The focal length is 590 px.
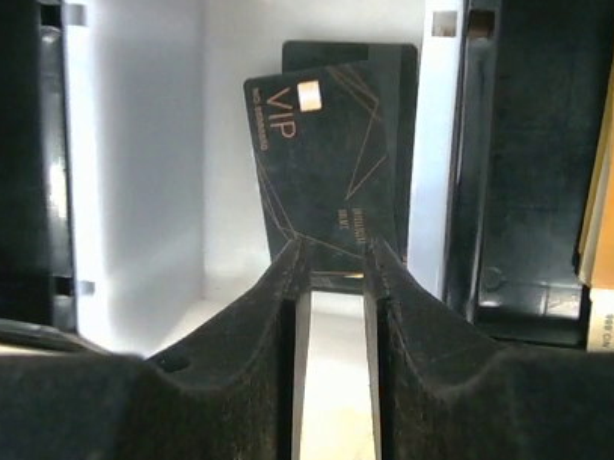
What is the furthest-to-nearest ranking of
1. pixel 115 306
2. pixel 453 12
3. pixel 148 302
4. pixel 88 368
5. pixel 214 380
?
1. pixel 148 302
2. pixel 115 306
3. pixel 453 12
4. pixel 214 380
5. pixel 88 368

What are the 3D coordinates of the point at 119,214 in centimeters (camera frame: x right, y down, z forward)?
(-6.3, -0.5, 20.5)

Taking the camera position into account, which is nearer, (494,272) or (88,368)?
(88,368)

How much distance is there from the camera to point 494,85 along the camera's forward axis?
0.498ft

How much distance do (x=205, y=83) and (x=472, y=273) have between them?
0.476ft

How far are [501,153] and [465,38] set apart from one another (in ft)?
0.28

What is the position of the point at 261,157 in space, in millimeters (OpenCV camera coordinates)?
(-19, -30, 246)

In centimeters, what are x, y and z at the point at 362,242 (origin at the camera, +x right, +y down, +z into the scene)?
(2.3, 0.5, 24.4)

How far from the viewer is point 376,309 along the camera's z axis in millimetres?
107

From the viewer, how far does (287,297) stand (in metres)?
0.11

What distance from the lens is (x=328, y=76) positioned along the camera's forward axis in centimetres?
23.1

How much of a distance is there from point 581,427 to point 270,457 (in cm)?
5.9

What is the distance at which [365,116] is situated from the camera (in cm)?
23.1

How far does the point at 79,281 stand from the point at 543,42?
0.19m

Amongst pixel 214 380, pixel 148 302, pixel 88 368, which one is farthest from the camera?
pixel 148 302

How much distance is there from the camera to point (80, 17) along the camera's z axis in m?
0.18

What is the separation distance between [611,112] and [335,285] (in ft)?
0.41

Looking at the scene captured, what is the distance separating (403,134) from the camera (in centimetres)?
22.9

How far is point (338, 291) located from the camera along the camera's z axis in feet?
0.83

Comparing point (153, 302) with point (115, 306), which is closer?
point (115, 306)

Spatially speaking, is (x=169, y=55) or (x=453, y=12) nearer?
(x=453, y=12)

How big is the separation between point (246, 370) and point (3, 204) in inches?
10.29

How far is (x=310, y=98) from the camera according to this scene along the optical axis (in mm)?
235
